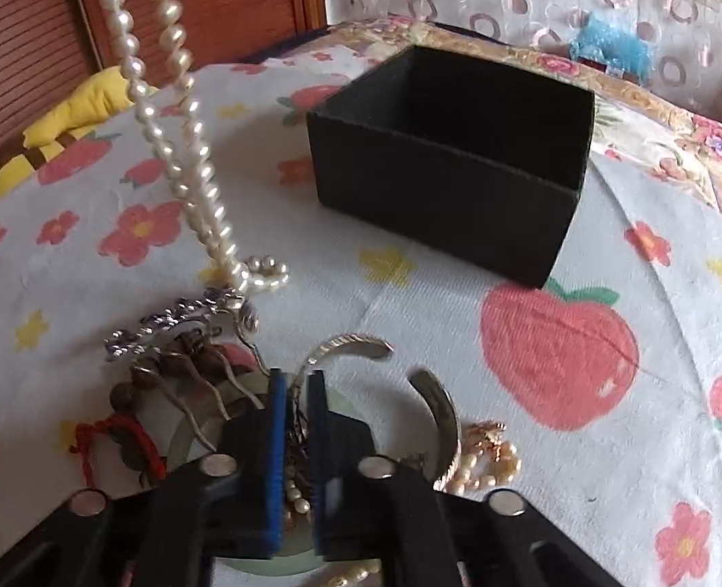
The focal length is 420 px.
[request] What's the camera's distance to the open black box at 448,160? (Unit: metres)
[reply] 0.161
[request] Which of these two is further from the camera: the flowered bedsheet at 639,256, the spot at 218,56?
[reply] spot at 218,56
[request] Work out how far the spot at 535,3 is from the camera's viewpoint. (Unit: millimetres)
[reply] 1458
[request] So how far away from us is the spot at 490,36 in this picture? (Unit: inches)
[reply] 66.4
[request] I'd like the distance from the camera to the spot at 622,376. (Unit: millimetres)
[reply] 155
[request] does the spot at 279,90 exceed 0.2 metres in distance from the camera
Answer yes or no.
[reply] Yes.
